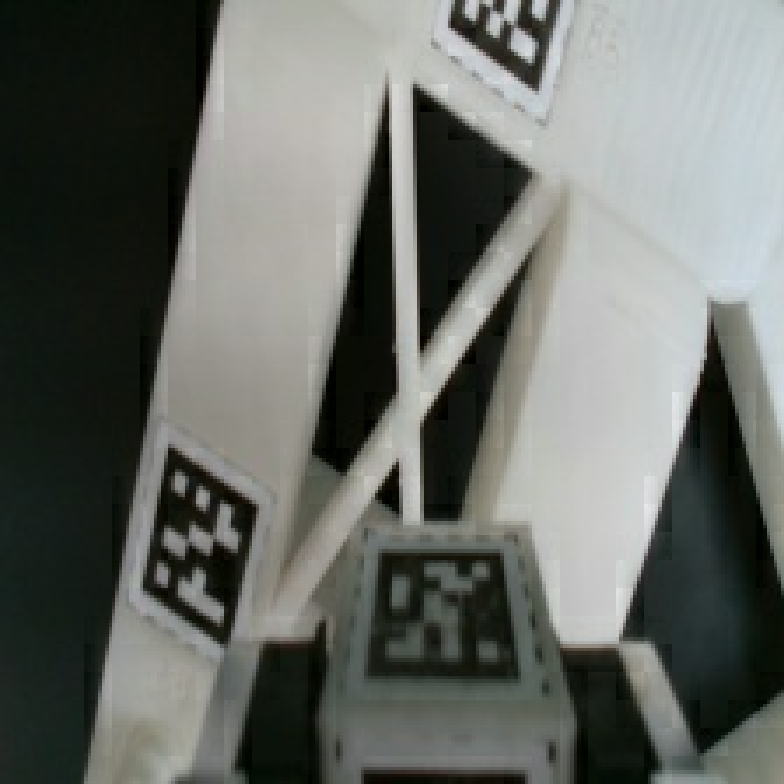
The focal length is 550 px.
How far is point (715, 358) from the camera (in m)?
0.208
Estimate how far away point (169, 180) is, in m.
0.206
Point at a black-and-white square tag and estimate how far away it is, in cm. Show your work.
Pixel: (204, 519)
Endpoints: (140, 529), (260, 556)
Size in pixels = √((260 − 140)² + (556 − 529)²) = 123 px
True size ≈ 2.7 cm
Depth = focal length × true size / size in pixels = 550 × 2.7 / 123 = 12.1 cm
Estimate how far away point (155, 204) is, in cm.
20.7
